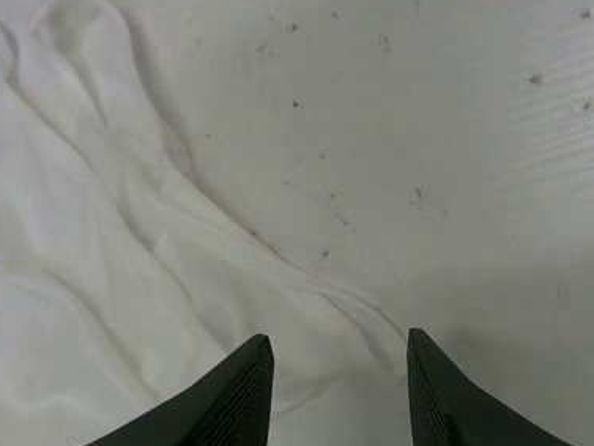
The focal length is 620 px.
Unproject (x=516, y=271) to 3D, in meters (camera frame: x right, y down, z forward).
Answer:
(0.060, 0.013, 0.164)

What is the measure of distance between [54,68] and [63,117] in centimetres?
1.9

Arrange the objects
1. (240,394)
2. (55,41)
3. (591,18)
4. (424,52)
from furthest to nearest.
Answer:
(55,41)
(424,52)
(591,18)
(240,394)

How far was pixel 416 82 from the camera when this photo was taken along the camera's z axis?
176mm

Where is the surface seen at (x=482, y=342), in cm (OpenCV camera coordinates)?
(5.2, 3.4, 16.9)

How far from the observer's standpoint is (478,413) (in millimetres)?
90

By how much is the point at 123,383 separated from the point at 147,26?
0.428 ft

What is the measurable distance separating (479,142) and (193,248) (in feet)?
0.342

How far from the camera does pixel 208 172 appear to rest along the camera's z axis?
21.4 centimetres

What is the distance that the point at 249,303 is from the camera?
20.8cm

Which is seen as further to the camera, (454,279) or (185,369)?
(185,369)

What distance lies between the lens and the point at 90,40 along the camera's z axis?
0.238m

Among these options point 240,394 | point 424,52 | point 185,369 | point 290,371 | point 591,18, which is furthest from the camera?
point 185,369

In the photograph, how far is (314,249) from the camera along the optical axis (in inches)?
7.68

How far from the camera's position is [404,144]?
7.04 inches

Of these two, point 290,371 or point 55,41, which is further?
point 55,41

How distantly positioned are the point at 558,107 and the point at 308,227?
81 mm

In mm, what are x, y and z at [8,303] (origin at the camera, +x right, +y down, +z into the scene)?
(-120, 34, 269)

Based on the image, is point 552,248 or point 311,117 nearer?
point 552,248

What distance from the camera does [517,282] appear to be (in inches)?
6.43

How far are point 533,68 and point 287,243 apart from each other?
0.089m

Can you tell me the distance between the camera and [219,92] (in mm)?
211

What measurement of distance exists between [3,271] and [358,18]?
0.598 feet
